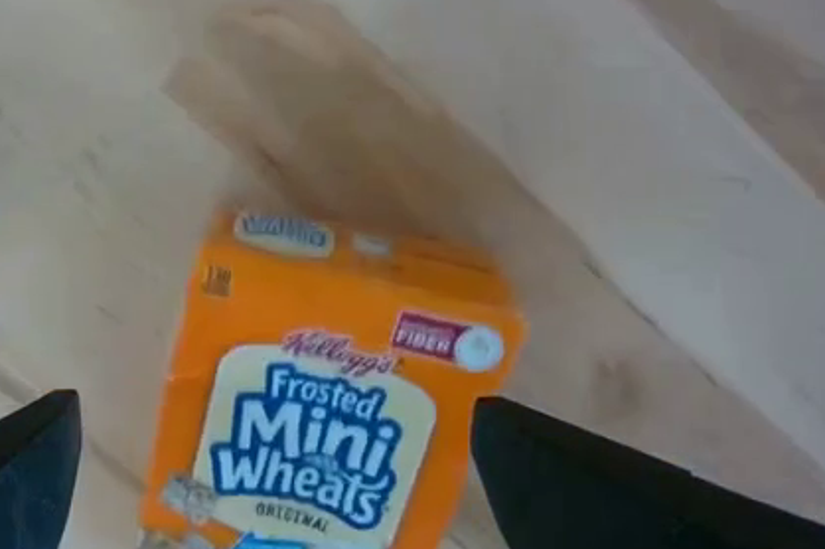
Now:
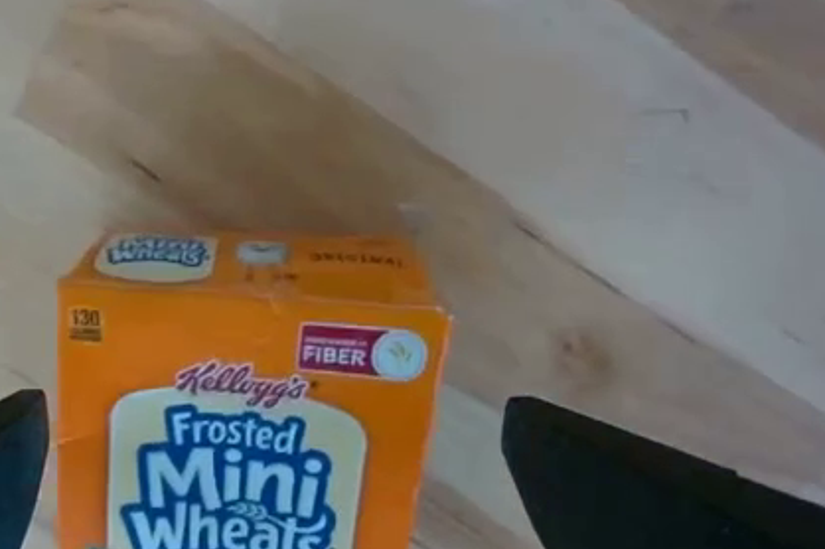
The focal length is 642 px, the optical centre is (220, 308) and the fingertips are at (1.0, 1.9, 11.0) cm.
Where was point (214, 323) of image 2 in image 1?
[326, 297]
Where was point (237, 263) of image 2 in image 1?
[353, 250]
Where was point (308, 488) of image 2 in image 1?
[378, 451]
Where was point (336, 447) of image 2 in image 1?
[409, 419]
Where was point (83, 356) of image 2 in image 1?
[209, 307]
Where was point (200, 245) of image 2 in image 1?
[321, 230]
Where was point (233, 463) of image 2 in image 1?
[317, 419]
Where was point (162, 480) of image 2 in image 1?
[253, 426]
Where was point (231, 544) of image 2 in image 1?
[301, 489]
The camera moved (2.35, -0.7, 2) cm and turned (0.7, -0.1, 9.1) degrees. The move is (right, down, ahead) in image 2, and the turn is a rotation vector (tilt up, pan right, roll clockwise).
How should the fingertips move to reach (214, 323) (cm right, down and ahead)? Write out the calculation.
Same point in image 1: (326, 297)
Lens distortion: small
Corrected for the turn = (326, 297) rotated by (-0.7, 0.1, -9.1) degrees = (325, 288)
Parallax in x = 325 - 214 = 111 px
Pixels from centre = 325 - 220 = 105 px
Depth = (focal length * move right - pixels from centre * move ahead) / parallax = (642 * 2.35 - 105 * 2) / 111 = (1508.7 - 210) / 111 = 1298.7 / 111 = 11.7 cm
Right of the camera = (x - centre x) * depth / focal length = (214 - 220) * 11.7 / 642 = -0.1 cm
Down from the camera = (y - centre y) * depth / focal length = (323 - 308) * 11.7 / 642 = 0.3 cm
From the fingertips = (right, down, depth) - fingertips = (-0.1, 0.3, 11.7) - (1.0, 1.9, 11.0) = (-1.1, -1.6, 0.7) cm
Between the fingers? maybe
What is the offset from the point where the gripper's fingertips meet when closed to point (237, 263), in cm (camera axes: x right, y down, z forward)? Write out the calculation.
Same point in image 1: (353, 250)
Lens distortion: small
Corrected for the turn = (353, 250) rotated by (-0.7, 0.1, -9.1) degrees = (344, 237)
Parallax in x = 344 - 237 = 107 px
Pixels from centre = 344 - 220 = 124 px
Depth = (focal length * move right - pixels from centre * move ahead) / parallax = (642 * 2.35 - 124 * 2) / 107 = (1508.7 - 248) / 107 = 1260.7 / 107 = 11.8 cm
Right of the camera = (x - centre x) * depth / focal length = (237 - 220) * 11.8 / 642 = 0.3 cm
Down from the camera = (y - centre y) * depth / focal length = (263 - 308) * 11.8 / 642 = -0.8 cm
From the fingertips = (right, down, depth) - fingertips = (0.3, -0.8, 11.8) - (1.0, 1.9, 11.0) = (-0.7, -2.7, 0.8) cm
Between the fingers? no
